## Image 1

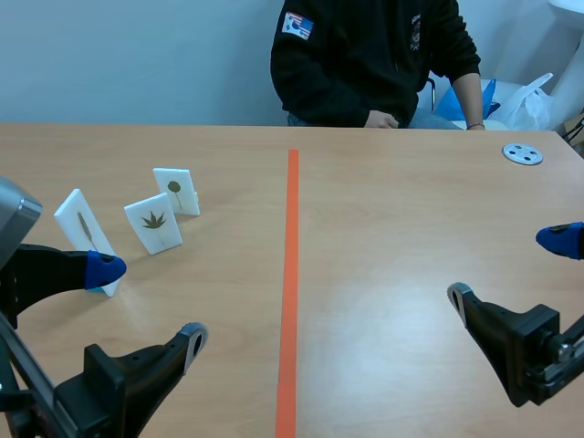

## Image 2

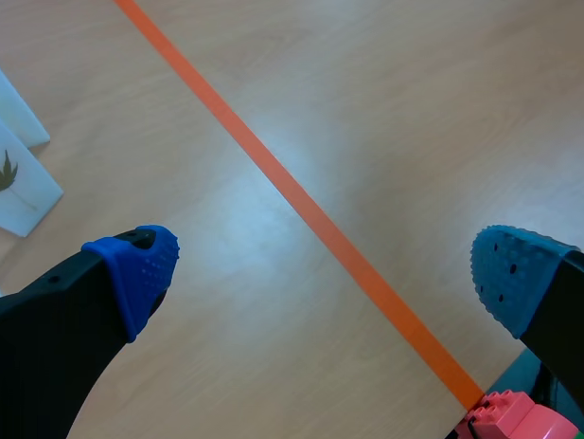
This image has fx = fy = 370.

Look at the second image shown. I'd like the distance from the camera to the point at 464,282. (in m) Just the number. 0.32
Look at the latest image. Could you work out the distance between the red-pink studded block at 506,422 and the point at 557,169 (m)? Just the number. 0.29
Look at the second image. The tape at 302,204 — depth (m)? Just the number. 0.34
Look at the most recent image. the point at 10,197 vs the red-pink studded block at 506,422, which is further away point at 10,197
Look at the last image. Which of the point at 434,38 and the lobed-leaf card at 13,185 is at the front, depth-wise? lobed-leaf card at 13,185
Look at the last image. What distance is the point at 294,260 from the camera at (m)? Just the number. 0.31
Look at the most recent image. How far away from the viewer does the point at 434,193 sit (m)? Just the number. 0.36
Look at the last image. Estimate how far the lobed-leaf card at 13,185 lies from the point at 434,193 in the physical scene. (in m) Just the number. 0.36
